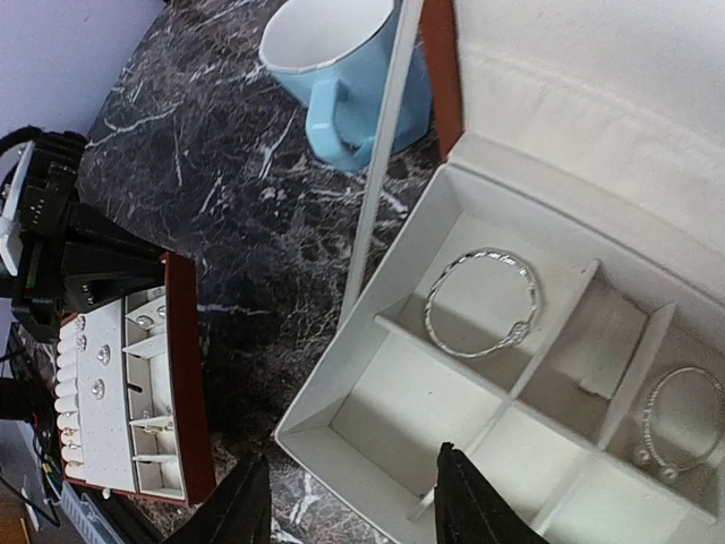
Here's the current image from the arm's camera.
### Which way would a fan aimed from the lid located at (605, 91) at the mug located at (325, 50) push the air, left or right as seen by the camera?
left

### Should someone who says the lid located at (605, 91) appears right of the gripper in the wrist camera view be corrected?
no

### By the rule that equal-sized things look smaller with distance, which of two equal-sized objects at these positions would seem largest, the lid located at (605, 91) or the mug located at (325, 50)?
the lid

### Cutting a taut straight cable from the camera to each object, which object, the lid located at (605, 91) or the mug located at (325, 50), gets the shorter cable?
the lid

